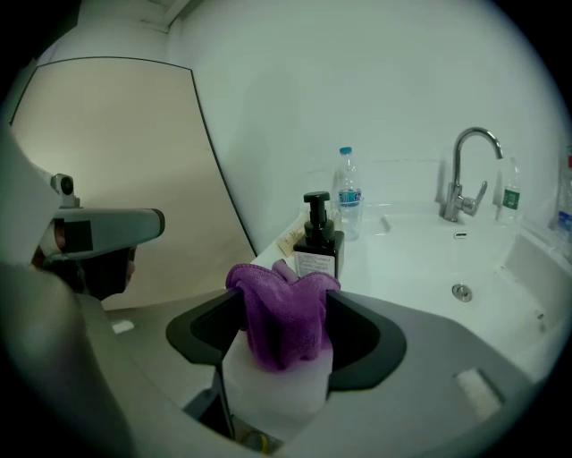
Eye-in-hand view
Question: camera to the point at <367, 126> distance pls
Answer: It's 31.3 cm away.

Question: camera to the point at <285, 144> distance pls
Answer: It's 43.7 cm away.

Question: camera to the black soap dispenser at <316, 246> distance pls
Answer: It's 19.1 cm away.

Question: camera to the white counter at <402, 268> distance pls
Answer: It's 20.8 cm away.

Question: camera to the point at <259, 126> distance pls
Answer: It's 44.4 cm away.

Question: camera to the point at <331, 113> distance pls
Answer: It's 33.8 cm away.

